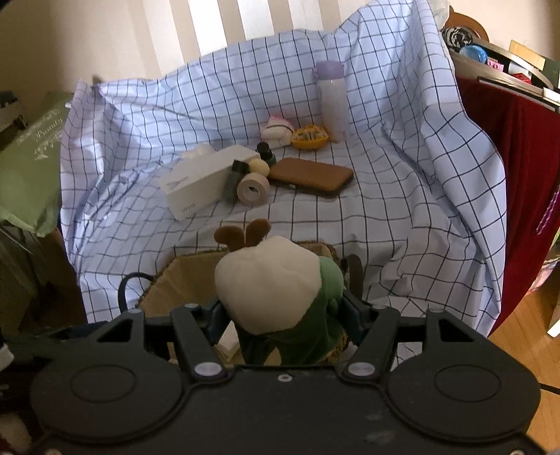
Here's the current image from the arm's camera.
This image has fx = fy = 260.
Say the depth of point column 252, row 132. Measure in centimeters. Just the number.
62.6

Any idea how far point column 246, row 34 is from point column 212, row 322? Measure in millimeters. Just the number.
702

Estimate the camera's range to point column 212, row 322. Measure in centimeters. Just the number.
9.7

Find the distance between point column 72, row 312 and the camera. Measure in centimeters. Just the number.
102.4

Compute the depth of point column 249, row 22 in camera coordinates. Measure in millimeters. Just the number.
510

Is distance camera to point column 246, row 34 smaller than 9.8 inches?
no

